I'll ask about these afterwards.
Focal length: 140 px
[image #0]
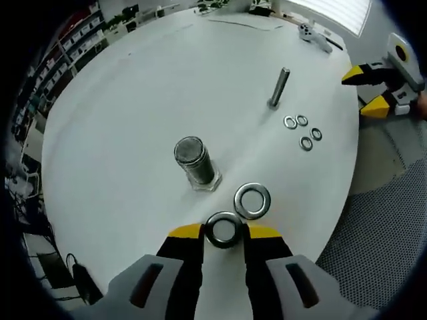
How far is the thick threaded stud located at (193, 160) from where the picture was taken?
Approximately 7.5 cm.

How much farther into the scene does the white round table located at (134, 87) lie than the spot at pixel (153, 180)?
Approximately 5.7 cm.

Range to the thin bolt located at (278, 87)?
Approximately 13.5 cm.

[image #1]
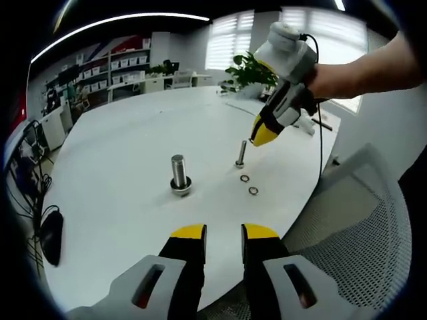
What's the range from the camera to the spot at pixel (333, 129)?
Approximately 71.9 cm.

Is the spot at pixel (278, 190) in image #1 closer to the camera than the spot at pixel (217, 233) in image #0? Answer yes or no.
No.

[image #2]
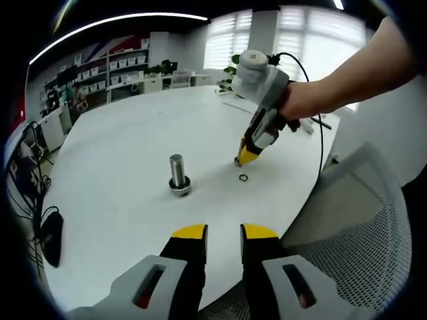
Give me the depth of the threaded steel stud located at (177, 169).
Approximately 19.6 cm.

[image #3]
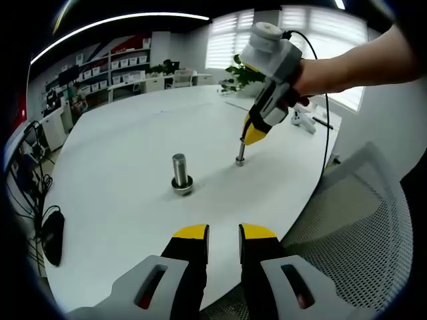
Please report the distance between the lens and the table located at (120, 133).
Approximately 37.0 cm.

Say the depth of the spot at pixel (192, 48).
Approximately 349.8 cm.

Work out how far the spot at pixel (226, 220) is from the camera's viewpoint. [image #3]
Approximately 19.4 cm.

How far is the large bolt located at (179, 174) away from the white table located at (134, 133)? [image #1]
Approximately 29.6 cm.

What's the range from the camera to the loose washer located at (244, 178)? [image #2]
Approximately 27.1 cm.

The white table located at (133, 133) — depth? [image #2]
Approximately 37.4 cm.

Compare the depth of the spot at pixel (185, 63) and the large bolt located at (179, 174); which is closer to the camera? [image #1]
The large bolt located at (179, 174).

